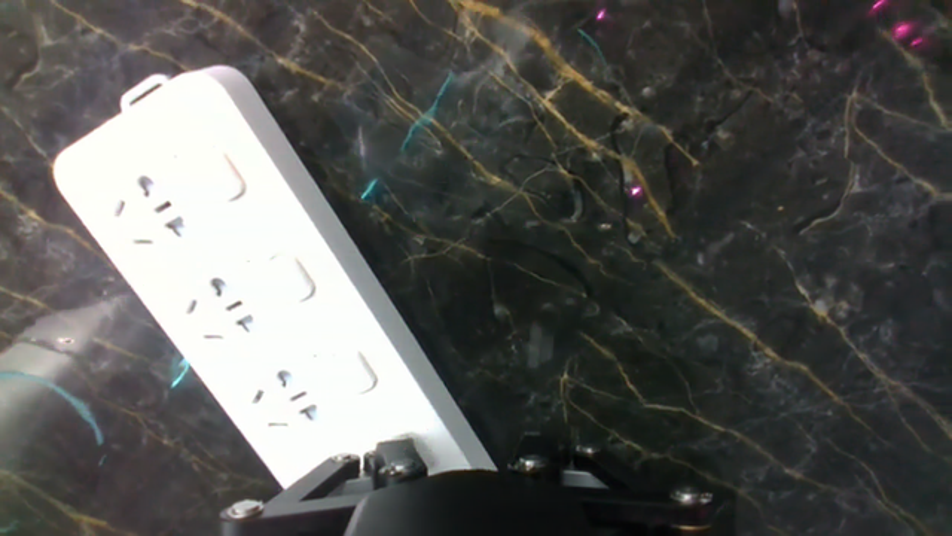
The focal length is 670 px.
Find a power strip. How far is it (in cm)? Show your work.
Pixel: (189, 191)
Edges: (187, 360), (356, 250)
Size in the image = √((356 − 187)² + (360 − 250)²) = 202 px
True size ≈ 7.5 cm
Distance from the camera = focal length × true size ÷ size in the image = 670 × 7.5 ÷ 202 = 24.9 cm
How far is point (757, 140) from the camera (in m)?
0.238
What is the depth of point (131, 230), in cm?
23.5
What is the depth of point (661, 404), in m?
0.277
